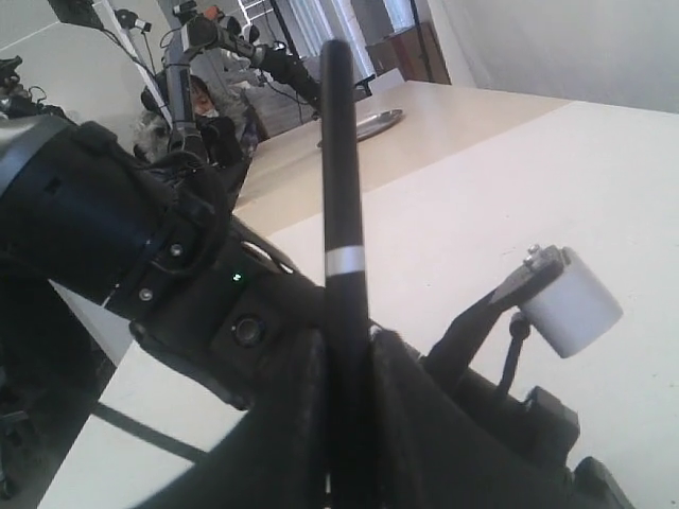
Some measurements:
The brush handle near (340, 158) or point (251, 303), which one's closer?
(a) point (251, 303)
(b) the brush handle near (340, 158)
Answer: b
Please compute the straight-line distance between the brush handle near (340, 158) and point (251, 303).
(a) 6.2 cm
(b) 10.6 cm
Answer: b
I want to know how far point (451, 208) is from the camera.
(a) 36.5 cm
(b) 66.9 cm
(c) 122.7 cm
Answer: b
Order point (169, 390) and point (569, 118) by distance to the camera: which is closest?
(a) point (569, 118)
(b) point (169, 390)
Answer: b
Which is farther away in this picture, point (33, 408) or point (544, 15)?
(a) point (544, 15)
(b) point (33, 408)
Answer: b
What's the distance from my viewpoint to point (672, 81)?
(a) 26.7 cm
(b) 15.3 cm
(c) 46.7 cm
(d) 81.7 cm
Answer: d
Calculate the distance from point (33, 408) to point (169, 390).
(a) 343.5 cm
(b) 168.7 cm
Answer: b
